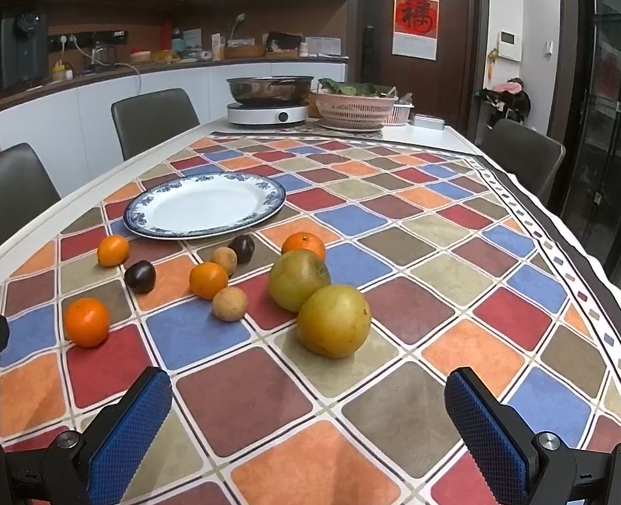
[request] i need the depth for the yellow-green fruit at column 334, row 314
I need it in mm.
[reply] 201mm
[request] Say which is nearer to the lens: point column 227, row 72 or point column 104, row 137.
[reply] point column 104, row 137
[request] Find the distance between point column 41, row 231 and the yellow-green fruit at column 334, row 314. I need it in mm.
[reply] 460mm
[request] what depth is point column 574, row 270 at
I need it in mm.
[reply] 328mm
[request] Which is further off, point column 41, row 231 or point column 326, row 502?
[reply] point column 41, row 231
[request] Point column 129, row 451 — depth? I need it in mm.
[reply] 70mm
